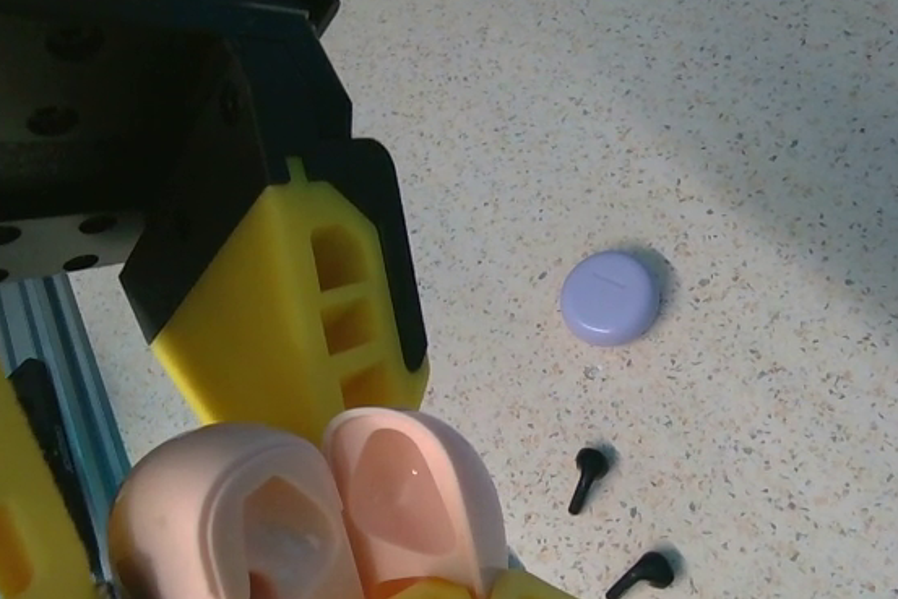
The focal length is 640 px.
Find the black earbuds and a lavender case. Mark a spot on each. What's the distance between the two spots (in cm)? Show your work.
Black earbuds: at (588, 476), depth ≈ 29.8 cm
Lavender case: at (611, 296), depth ≈ 31.2 cm
Gap across the image ≈ 8.7 cm
Depth gap = 31.2 − 29.8 = 1.4 cm
Total distance = √(gap across the image² + depth gap²) = √(8.7² + 1.4²) = 8.8 cm
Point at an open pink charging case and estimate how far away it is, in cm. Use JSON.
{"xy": [327, 528], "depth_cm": 8.4}
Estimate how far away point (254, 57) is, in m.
0.095
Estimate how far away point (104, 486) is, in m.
0.449
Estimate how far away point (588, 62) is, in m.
0.384
